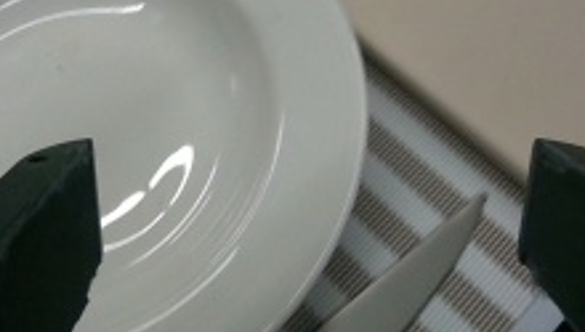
What's farther from the viewpoint: the spot at (3, 312) or the plate at (30, 115)? -> Looks like the plate at (30, 115).
From the spot at (360, 301), how far is the plate at (30, 115)? -> Just about 0.138 meters.
Camera distance of the spot at (75, 81)? -> About 0.219 meters from the camera.
am i right that the spot at (235, 192) is further from camera than the spot at (91, 62) -> no
From this vantage point, how far off is the spot at (360, 320)? -> Around 0.194 meters.
Tell me how far into the scene the spot at (392, 88) sits, measured from the camera. -> It's about 0.228 meters away.
